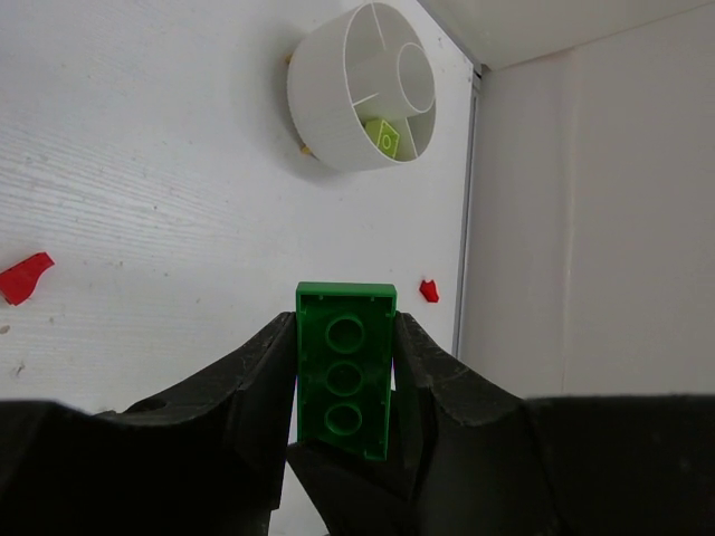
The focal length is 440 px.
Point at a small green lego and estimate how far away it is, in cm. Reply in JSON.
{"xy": [378, 128], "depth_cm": 41.3}
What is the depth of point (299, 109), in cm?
40.5
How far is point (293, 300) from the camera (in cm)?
44.2
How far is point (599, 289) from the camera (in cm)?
64.6
